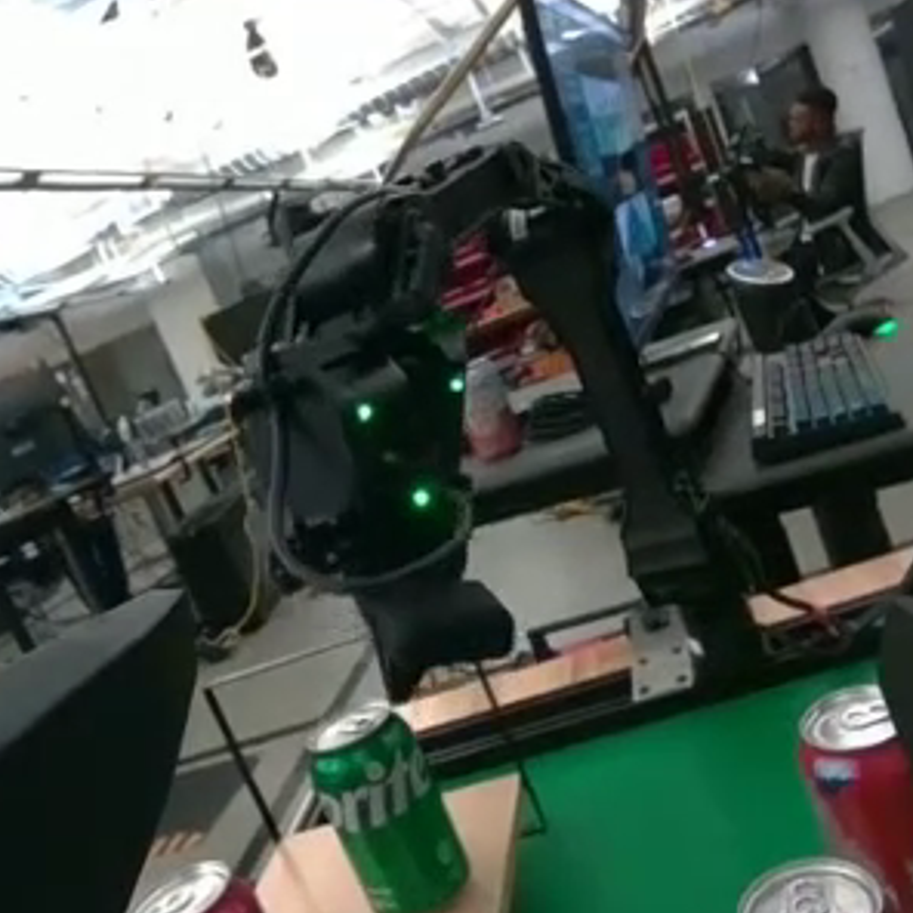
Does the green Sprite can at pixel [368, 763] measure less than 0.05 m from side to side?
nope
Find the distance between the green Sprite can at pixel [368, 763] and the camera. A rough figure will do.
Close to 58 cm.
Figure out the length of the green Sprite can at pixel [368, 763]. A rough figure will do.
13 cm or so.
